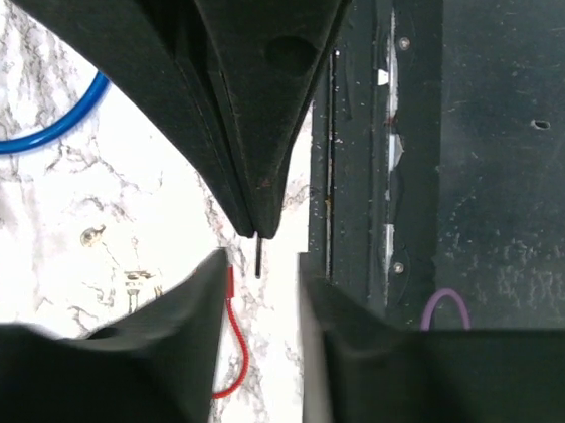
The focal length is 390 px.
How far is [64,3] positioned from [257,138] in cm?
4.0

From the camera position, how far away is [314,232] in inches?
16.29

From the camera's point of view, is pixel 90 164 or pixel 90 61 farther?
pixel 90 164

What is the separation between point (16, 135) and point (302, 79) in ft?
1.204

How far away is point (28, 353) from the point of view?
0.033 metres

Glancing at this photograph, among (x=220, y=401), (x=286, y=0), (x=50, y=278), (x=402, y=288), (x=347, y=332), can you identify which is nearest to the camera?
(x=286, y=0)

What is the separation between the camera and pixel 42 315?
35.7cm

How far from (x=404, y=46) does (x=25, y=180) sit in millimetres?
394

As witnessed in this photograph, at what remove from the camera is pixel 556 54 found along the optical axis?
46.3 cm

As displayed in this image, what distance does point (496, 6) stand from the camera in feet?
1.441

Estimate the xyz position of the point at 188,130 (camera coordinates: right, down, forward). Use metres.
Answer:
(-0.020, -0.017, 0.082)

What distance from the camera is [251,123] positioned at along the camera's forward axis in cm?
7.6

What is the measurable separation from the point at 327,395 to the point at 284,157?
0.054 m

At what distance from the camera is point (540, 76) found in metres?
0.460

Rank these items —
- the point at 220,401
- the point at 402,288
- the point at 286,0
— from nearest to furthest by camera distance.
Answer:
1. the point at 286,0
2. the point at 220,401
3. the point at 402,288

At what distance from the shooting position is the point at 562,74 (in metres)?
0.467

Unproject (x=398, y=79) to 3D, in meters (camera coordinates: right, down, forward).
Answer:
(0.124, -0.140, 0.419)

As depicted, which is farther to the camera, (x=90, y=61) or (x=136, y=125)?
(x=136, y=125)

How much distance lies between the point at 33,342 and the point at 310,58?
5.0cm

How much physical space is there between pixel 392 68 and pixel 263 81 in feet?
1.292

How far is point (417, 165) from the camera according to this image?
43.2 centimetres

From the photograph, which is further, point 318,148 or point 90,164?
point 318,148

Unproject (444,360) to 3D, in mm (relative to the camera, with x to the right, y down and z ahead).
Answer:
(13, 12, 32)
